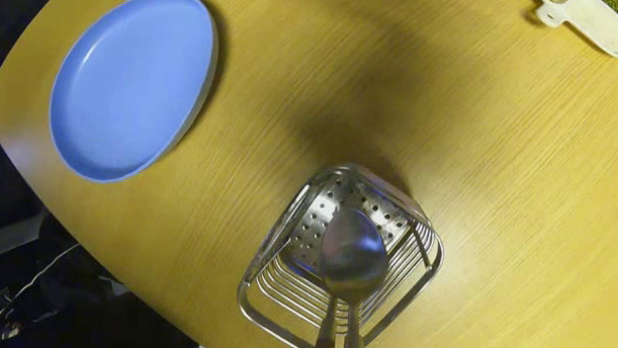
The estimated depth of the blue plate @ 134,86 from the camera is 268 mm.
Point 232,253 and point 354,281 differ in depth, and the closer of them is point 354,281.
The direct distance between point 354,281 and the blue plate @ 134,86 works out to 271 mm.
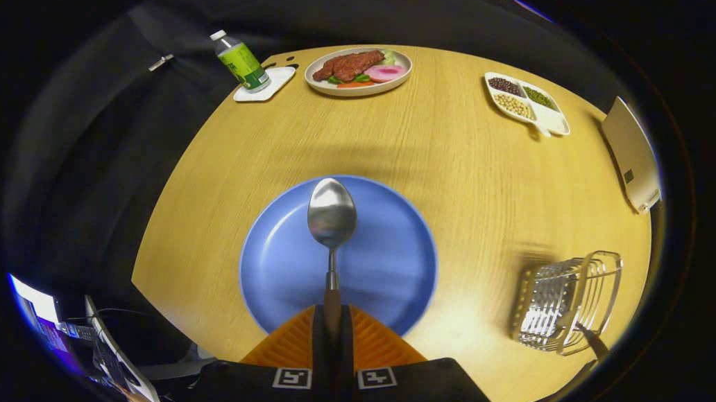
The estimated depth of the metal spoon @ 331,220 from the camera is 167 mm.
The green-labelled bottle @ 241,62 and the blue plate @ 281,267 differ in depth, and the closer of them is the blue plate.
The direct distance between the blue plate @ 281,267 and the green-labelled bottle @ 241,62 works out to 438 mm.
